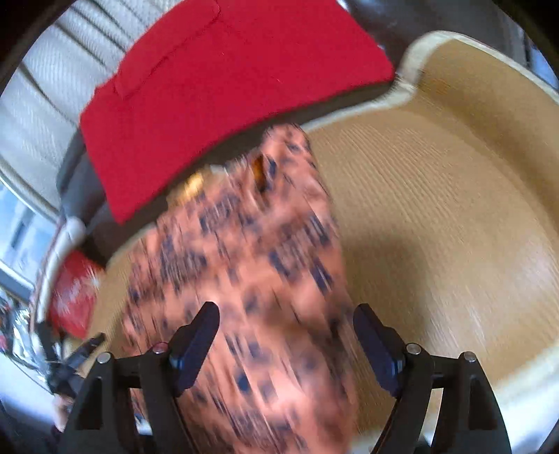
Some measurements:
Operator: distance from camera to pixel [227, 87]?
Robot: Approximately 14.0 in
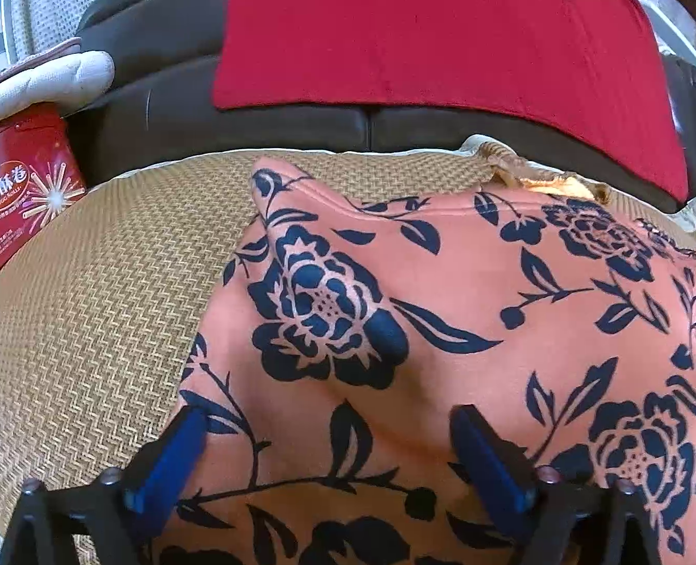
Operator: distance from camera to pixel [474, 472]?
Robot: Approximately 3.4 in
